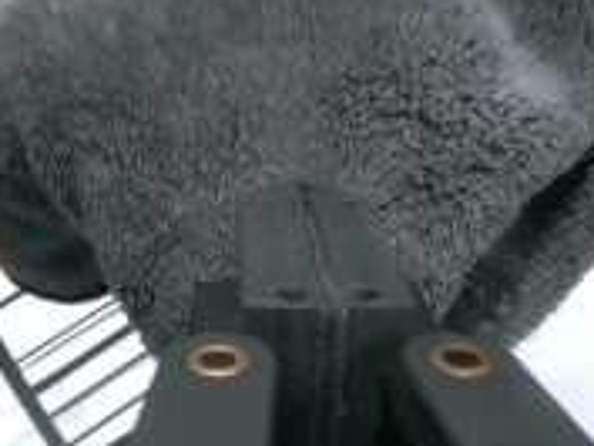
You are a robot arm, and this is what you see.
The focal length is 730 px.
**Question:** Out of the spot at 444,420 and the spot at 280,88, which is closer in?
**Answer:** the spot at 444,420

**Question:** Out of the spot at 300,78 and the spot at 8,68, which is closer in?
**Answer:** the spot at 8,68

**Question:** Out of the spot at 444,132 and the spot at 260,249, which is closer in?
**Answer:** the spot at 260,249

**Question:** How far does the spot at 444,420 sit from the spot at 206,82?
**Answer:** 10 cm

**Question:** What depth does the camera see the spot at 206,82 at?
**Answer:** 15 cm

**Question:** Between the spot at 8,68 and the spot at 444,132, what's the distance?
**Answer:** 9 cm

